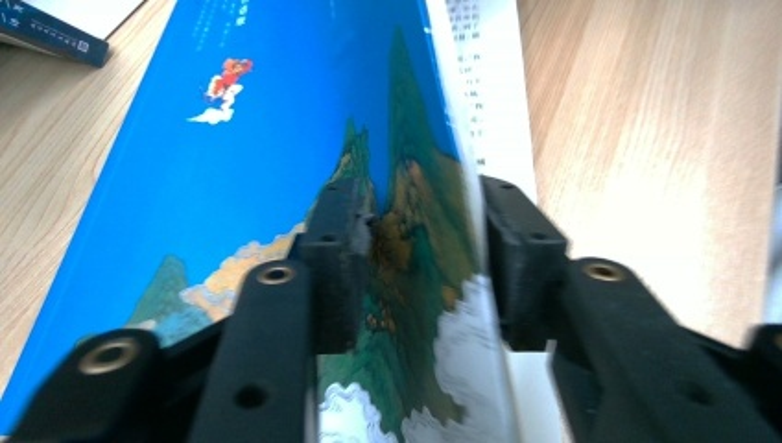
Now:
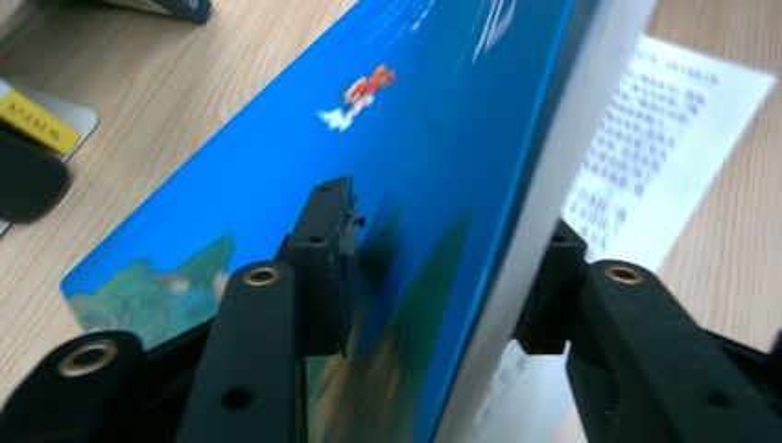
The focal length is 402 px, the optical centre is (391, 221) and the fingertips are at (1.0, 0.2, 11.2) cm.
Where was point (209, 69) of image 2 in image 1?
[96, 118]
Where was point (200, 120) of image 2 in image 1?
[74, 178]
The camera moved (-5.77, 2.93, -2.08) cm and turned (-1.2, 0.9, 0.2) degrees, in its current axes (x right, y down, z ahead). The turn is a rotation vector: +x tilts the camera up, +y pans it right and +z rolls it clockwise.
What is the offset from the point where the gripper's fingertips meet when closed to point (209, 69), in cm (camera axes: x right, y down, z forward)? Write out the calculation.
Match in image 1: (96, 118)
Lens distortion: small
Without the rotation = (96, 118) rotated by (1.2, -0.9, -0.2) degrees = (84, 109)
Shift in x = 84 - 209 = -125 px
Pixels from centre = 84 - 391 = -307 px
Depth = (focal length * move right - pixels from centre * move ahead) / shift = (402 * (-5.77) - (-307) * (-2.08)) / (-125) = (-2319.54 - 638.56) / (-125) = -2958.1 / (-125) = 23.7 cm
Right of the camera: about -10.8 cm
Down from the camera: about -9.1 cm
From the fingertips = (right, down, depth) - fingertips = (-10.8, -9.1, 23.7) - (1.0, 0.2, 11.2) = (-11.8, -9.3, 12.5) cm
Is that point where the fingertips would close? no
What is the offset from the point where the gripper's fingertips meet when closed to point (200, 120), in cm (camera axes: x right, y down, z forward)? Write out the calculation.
Match in image 1: (74, 178)
Lens distortion: small
Without the rotation = (74, 178) rotated by (1.2, -0.9, -0.2) degrees = (63, 170)
Shift in x = 63 - 200 = -137 px
Pixels from centre = 63 - 391 = -328 px
Depth = (focal length * move right - pixels from centre * move ahead) / shift = (402 * (-5.77) - (-328) * (-2.08)) / (-137) = (-2319.54 - 682.24) / (-137) = -3001.78 / (-137) = 21.9 cm
Right of the camera = (x - centre x) * depth / focal length = (200 - 391) * 21.9 / 402 = -10.4 cm
Down from the camera = (y - centre y) * depth / focal length = (120 - 221) * 21.9 / 402 = -5.5 cm
From the fingertips = (right, down, depth) - fingertips = (-10.4, -5.5, 21.9) - (1.0, 0.2, 11.2) = (-11.4, -5.7, 10.7) cm
Is that point where the fingertips would close? no
